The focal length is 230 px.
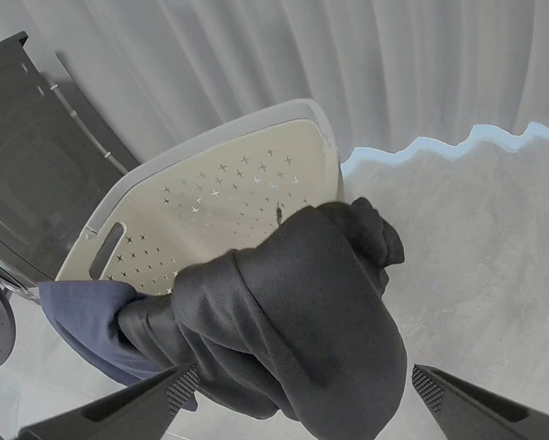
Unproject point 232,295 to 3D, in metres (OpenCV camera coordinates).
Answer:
(-0.021, 0.036, 0.108)

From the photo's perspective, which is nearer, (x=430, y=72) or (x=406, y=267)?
(x=406, y=267)

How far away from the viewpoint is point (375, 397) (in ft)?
0.404

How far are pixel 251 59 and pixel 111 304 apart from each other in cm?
62.4

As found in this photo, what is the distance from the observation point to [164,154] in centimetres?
36.1

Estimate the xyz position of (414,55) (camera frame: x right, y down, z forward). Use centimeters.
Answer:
(34.3, -43.7, 46.7)

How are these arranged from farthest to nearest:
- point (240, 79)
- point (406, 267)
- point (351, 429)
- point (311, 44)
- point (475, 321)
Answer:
1. point (240, 79)
2. point (311, 44)
3. point (406, 267)
4. point (475, 321)
5. point (351, 429)

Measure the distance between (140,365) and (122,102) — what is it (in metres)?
0.778

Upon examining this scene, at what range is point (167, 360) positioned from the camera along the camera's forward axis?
0.585ft

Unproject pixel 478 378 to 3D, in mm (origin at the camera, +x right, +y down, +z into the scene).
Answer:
(334, 252, 234)

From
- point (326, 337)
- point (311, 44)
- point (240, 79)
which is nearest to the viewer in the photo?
point (326, 337)

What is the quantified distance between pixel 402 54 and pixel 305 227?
636mm

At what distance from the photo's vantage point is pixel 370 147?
69.7cm

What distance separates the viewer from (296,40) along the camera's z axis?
0.474 metres

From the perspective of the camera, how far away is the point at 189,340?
15.5 cm

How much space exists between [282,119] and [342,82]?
0.394 m

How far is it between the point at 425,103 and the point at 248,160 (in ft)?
1.869

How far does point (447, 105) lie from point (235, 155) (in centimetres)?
62.8

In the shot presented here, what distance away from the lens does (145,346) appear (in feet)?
0.575

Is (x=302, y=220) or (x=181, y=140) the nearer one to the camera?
(x=302, y=220)

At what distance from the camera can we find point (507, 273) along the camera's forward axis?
31.9 centimetres

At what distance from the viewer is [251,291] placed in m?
0.106

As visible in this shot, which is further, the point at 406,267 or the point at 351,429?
the point at 406,267
